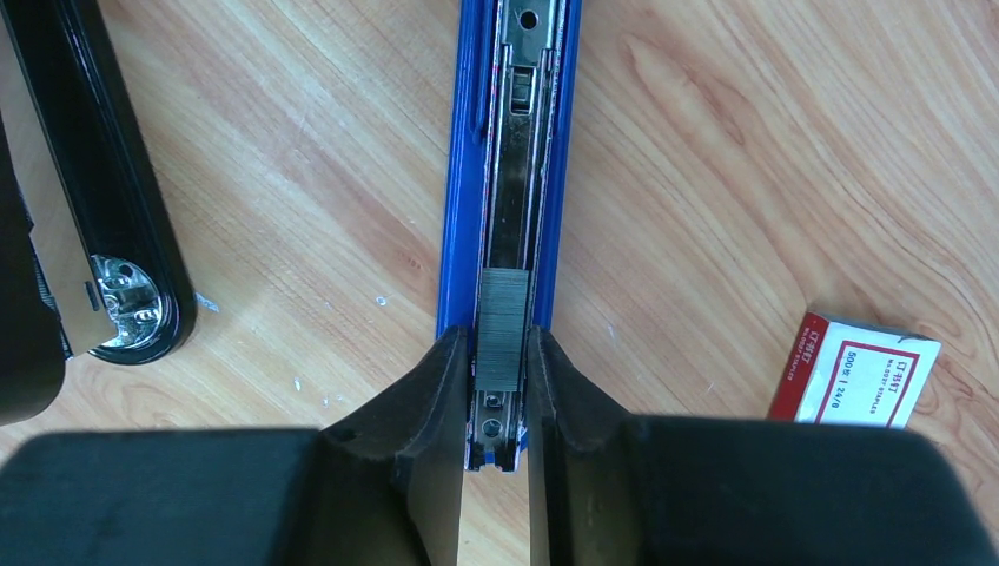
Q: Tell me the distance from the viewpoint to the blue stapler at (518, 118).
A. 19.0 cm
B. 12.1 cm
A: B
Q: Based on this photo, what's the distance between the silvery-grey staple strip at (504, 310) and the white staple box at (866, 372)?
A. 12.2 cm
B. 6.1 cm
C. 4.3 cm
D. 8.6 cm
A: A
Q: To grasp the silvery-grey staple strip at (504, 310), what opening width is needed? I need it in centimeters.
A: 1.2 cm
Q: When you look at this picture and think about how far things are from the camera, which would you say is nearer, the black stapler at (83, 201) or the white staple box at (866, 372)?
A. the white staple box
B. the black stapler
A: B
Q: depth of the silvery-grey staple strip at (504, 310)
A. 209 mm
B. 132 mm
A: B
